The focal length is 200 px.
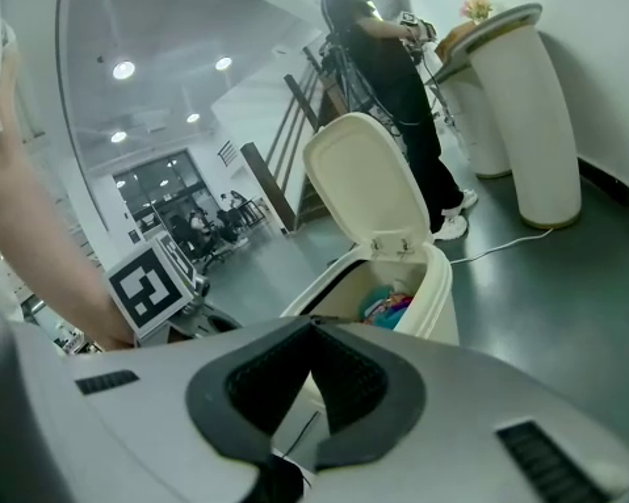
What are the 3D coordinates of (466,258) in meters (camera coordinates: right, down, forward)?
(0.631, 0.047, 0.718)

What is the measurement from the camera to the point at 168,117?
4209 mm

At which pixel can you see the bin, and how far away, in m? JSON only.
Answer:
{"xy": [431, 302], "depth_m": 0.242}

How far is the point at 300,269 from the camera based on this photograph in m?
1.60

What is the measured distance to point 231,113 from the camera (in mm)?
2210

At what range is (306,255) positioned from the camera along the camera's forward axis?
5.846 feet

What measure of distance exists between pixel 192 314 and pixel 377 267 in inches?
13.04

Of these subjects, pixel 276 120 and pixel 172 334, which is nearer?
pixel 172 334

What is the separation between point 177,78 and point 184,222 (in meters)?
3.95

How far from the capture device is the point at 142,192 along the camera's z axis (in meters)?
4.82

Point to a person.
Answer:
(386,55)

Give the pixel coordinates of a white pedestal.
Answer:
[536, 114]

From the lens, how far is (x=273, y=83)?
2859mm

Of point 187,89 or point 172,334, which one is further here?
point 187,89

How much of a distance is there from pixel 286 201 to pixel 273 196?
0.636ft

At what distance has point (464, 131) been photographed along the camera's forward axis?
0.98 metres

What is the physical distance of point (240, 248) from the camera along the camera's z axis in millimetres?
3610

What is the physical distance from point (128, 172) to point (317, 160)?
7460 millimetres

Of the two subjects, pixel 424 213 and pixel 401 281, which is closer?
pixel 424 213

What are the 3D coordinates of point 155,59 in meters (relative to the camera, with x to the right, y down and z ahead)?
(-3.433, -3.905, 2.271)
